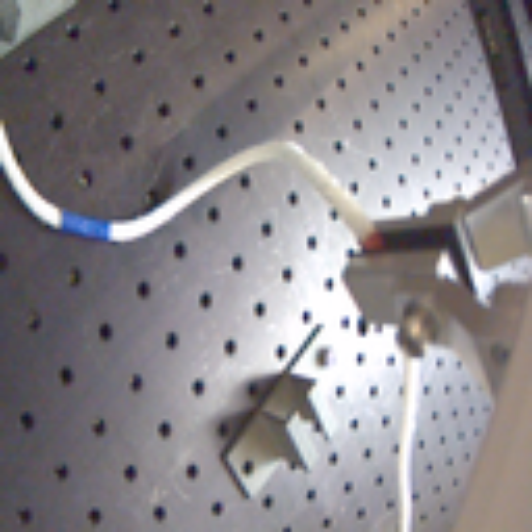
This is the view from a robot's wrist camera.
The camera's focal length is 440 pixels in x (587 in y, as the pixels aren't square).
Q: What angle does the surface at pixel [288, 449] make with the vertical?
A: 1 deg.
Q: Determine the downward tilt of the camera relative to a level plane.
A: 54 deg.
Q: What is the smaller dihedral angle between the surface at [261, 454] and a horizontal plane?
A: 2 deg.
